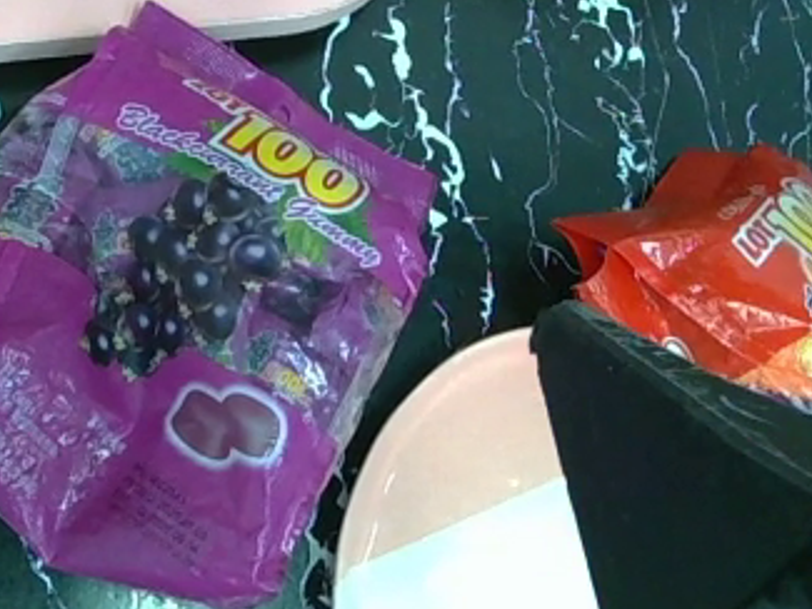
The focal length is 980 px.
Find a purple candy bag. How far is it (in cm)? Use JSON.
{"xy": [186, 263], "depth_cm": 29.3}
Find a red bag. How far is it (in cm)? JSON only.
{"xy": [743, 265], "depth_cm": 35.5}
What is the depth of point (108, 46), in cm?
31.9
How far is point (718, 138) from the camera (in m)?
0.47
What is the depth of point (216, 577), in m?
0.27
